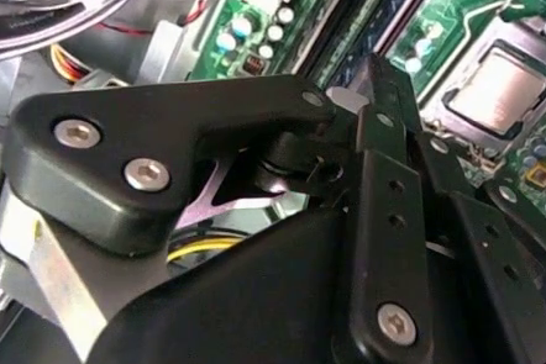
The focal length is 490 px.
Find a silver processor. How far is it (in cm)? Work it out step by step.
Pixel: (499, 91)
Opposite edges: (478, 125), (520, 61)
Size in the image = sqrt((520 - 478)**2 + (125 - 61)**2) = 77 px
Physical size ~ 3.3 cm
Depth = focal length * physical size / size in the image = 490 * 3.3 / 77 = 21.0 cm
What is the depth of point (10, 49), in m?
0.145
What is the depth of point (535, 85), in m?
0.205
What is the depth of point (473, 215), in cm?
9.9
